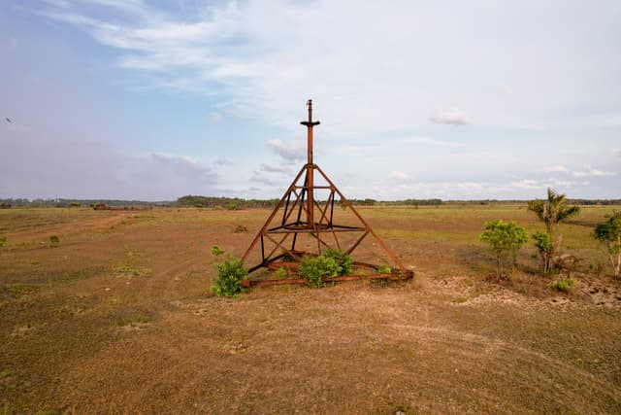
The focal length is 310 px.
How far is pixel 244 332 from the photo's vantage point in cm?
804

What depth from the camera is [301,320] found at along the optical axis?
877 centimetres

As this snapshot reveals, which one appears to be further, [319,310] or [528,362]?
[319,310]

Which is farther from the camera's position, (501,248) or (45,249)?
(45,249)

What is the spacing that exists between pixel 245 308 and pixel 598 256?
19.3 meters

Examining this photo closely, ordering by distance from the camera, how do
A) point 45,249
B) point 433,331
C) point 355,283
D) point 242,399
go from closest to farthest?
1. point 242,399
2. point 433,331
3. point 355,283
4. point 45,249

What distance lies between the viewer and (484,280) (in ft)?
41.2

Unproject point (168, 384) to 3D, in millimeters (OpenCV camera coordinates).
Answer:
(-2660, 3305, 5832)

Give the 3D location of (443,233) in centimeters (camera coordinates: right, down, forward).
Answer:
(1263, 248, 2950)

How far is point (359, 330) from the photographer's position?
26.4 feet

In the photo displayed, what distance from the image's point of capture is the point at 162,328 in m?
8.32

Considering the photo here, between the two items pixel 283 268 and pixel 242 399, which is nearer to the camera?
pixel 242 399

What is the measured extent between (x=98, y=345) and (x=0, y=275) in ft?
35.8

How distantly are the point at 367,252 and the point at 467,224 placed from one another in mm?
22756

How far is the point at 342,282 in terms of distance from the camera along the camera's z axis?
12352mm

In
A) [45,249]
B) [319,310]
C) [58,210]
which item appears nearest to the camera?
[319,310]

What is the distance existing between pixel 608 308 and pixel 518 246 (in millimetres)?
3441

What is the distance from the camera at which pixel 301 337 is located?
7.69m

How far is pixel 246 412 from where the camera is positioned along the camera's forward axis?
5070mm

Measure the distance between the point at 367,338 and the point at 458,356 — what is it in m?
2.01

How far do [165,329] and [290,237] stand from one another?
19.0 meters

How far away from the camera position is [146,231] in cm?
3178

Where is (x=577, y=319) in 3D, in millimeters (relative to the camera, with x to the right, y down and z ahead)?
(7499, 3130, 8742)
